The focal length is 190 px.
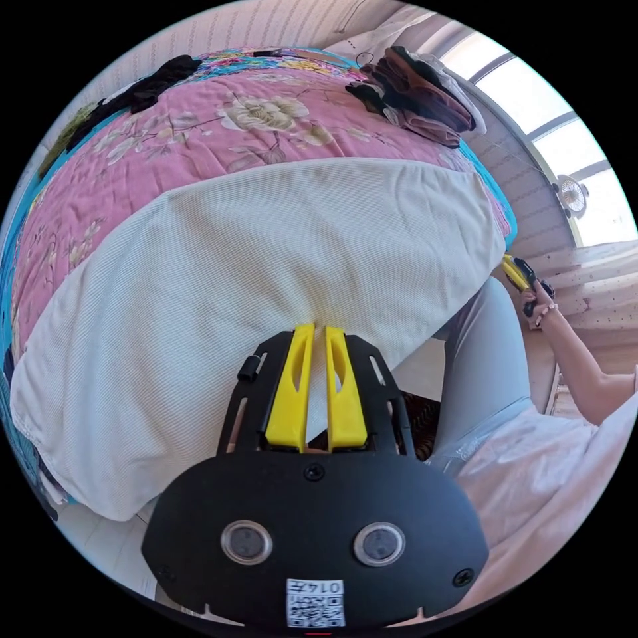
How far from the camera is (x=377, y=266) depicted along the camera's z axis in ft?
0.589

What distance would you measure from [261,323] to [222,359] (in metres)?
0.041

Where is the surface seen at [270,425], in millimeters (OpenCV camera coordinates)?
(-20, 38, 64)

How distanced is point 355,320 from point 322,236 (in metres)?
0.084

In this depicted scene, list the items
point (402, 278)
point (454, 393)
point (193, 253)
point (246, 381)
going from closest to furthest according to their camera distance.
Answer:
point (246, 381) < point (193, 253) < point (402, 278) < point (454, 393)

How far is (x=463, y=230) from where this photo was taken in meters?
0.249

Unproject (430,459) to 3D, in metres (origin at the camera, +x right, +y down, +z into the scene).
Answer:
(0.178, 0.220, 0.228)

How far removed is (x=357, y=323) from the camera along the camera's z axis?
0.170 metres

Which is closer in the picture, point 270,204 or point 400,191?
point 270,204

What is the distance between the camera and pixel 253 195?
0.481 ft

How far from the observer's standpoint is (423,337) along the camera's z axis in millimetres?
207

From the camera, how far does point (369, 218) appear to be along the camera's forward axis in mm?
186

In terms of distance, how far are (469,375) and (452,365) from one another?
0.045 metres

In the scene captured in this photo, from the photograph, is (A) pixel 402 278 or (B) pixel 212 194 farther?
(A) pixel 402 278

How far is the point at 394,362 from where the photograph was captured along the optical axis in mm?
188

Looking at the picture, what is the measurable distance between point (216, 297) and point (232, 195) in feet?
0.333

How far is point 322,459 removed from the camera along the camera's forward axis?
1.92 inches

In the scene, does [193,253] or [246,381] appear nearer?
[246,381]

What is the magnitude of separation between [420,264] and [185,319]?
247mm

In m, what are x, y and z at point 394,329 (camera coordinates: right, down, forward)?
(0.075, 0.005, 0.186)

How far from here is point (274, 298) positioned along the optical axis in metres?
0.146

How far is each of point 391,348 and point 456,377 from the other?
217 millimetres

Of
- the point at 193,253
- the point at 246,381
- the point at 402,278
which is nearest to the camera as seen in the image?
the point at 246,381
